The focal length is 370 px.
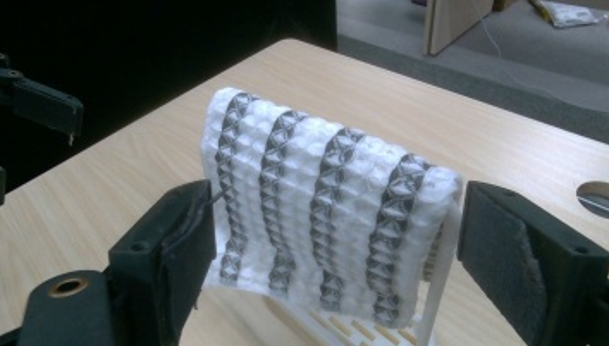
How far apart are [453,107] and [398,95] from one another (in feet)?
0.250

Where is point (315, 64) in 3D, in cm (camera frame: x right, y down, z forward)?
(1.8, -17.6, 61.0)

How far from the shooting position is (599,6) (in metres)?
1.265

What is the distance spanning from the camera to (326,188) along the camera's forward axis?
6.90 inches

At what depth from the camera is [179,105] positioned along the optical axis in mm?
570

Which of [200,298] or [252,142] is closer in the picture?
[252,142]

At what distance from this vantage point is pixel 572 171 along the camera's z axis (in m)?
0.390

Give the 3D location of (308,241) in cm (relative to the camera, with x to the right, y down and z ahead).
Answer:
(0.2, 3.7, 20.2)

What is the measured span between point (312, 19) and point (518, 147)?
1242mm

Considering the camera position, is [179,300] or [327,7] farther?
[327,7]

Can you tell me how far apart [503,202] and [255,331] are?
27.5cm

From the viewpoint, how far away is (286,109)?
0.633 feet

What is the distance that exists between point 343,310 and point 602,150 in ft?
1.197

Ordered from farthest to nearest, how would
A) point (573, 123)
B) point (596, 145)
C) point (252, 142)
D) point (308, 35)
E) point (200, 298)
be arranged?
point (308, 35) → point (573, 123) → point (596, 145) → point (200, 298) → point (252, 142)

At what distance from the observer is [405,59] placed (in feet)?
5.777

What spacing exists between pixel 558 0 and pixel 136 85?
1.487 m

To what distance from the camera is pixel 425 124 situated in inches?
18.72

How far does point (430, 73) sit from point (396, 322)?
5.291ft

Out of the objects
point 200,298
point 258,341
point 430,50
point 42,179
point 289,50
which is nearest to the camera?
point 258,341

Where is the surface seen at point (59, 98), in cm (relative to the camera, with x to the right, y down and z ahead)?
(-15.5, -4.7, 23.3)

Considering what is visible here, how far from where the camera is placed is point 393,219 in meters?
0.156

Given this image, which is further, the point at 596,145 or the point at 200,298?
the point at 596,145

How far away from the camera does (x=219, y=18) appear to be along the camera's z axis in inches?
51.92
